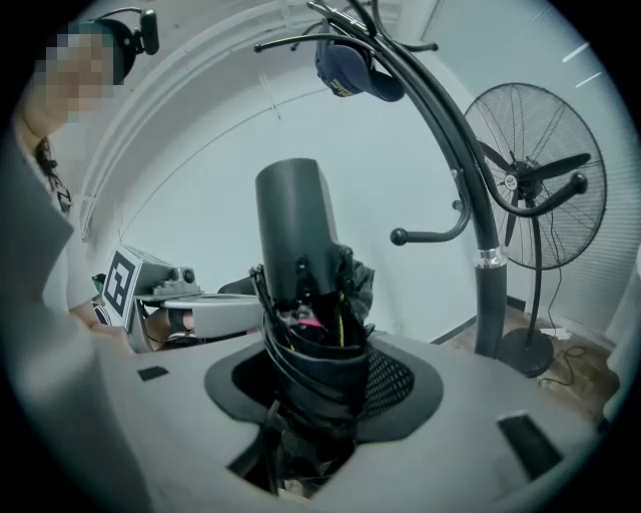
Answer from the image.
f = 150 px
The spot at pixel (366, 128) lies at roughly 82.5 centimeters from the camera.
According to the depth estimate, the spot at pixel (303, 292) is 8.8 centimeters from the camera.
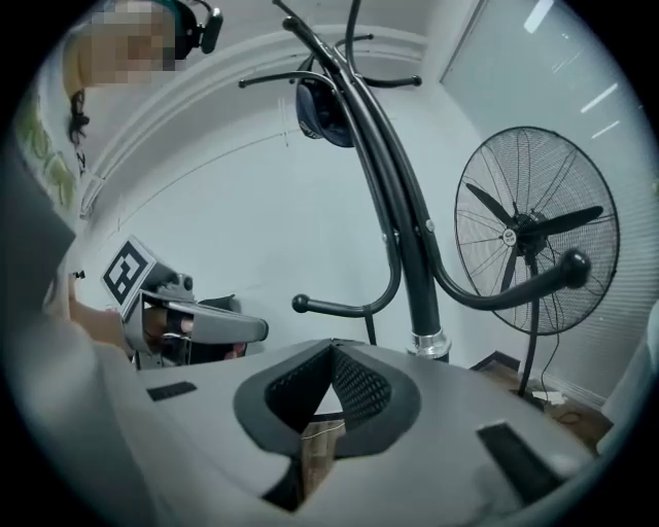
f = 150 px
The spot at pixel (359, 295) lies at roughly 90.1 centimeters from the camera.
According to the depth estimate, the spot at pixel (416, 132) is 94.3 centimeters from the camera.
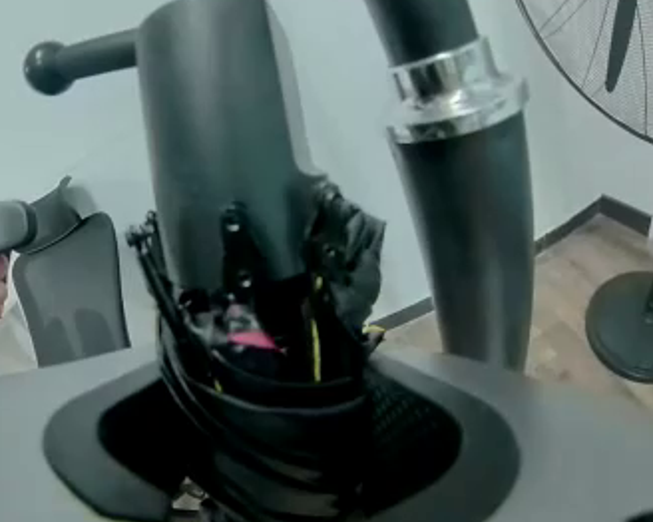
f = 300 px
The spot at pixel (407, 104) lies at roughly 9.3 centimeters from the camera.
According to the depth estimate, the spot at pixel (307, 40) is 65.5 centimeters from the camera.
